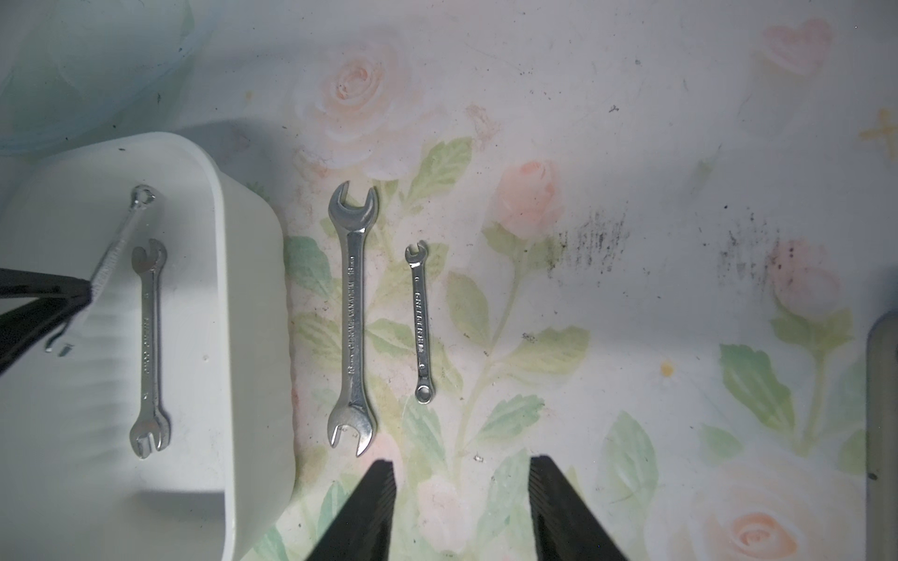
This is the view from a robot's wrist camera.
What planar nudge makes the fingers point straight at the small wrench at <416, 258> (inches)? Reply in plain English.
1.0 inches left and 0.3 inches up in the gripper frame.
how far ahead of the gripper tips is the small wrench at <416, 258> along its axis
[inches] Reply in plain English.
Close to 5.5 inches.
